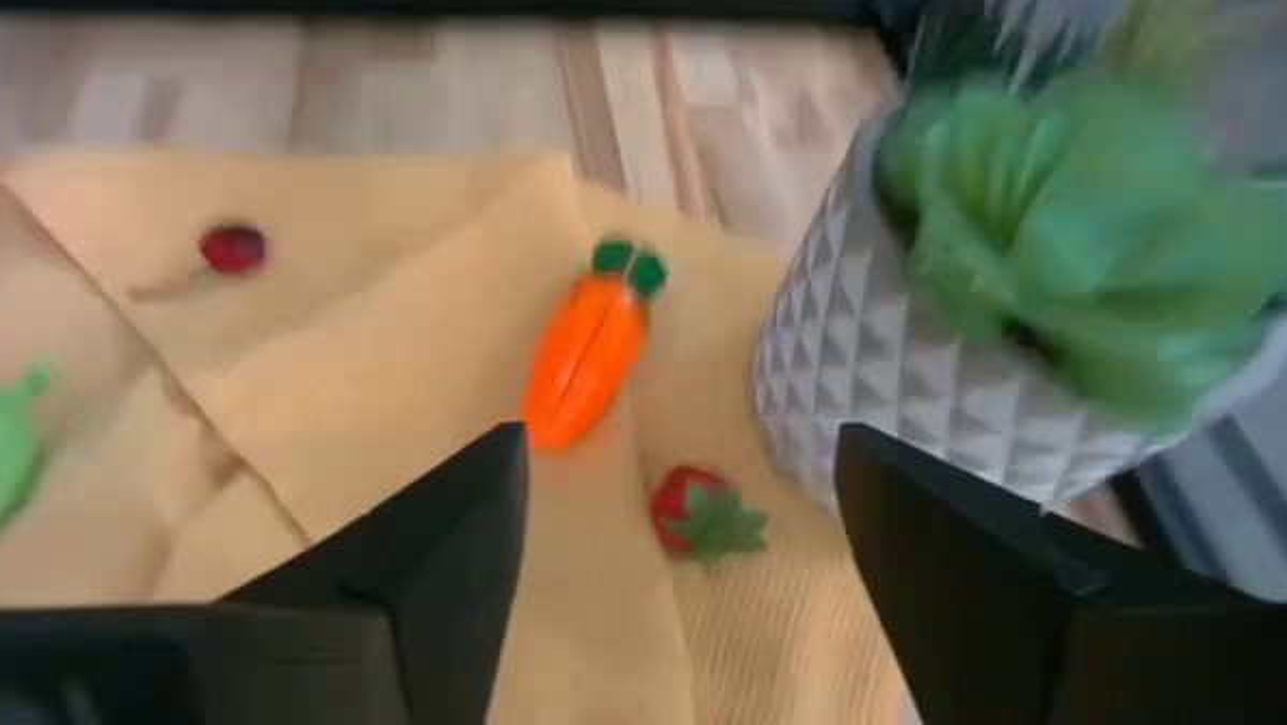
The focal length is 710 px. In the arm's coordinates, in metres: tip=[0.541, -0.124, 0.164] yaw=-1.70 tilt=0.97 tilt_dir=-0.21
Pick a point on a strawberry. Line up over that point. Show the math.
Strawberry: at (701, 511)
Going straight down, the gripper lands at: (614, 643)
Error right in the picture ~ 0.029 m
Error up in the picture ~ 0.042 m
Picture right, in the arm's axes = (cos(yaw), sin(yaw)) = (cos(-1.70), sin(-1.70)) = (-0.129, -0.992)
Picture up, in the arm's axes = (-sin(yaw), cos(yaw)) = (0.992, -0.129)
Move = error right * picture right + error up * picture up = 0.029 * (-0.129, -0.992) + 0.042 * (0.992, -0.129) = (0.038, -0.034) m
Goal = tip + move = (0.541, -0.124) + (0.038, -0.034) = (0.579, -0.158) m
Distance to move = sqrt(0.038**2 + (-0.034)**2) = 0.051 m
Lined up before the move (within 0.02 m)? 0.051 >= 0.02, so no
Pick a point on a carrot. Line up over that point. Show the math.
Carrot: at (589, 351)
Going straight down, the gripper lands at: (614, 643)
Error right in the picture ~ -0.014 m
Error up in the picture ~ 0.097 m
Picture right, in the arm's axes = (cos(yaw), sin(yaw)) = (cos(-1.70), sin(-1.70)) = (-0.129, -0.992)
Picture up, in the arm's axes = (-sin(yaw), cos(yaw)) = (0.992, -0.129)
Move = error right * picture right + error up * picture up = -0.014 * (-0.129, -0.992) + 0.097 * (0.992, -0.129) = (0.098, 0.001) m
Goal = tip + move = (0.541, -0.124) + (0.098, 0.001) = (0.639, -0.123) m
Distance to move = sqrt(0.098**2 + 0.001**2) = 0.098 m
Lined up before the move (within 0.02 m)? 0.098 >= 0.02, so no
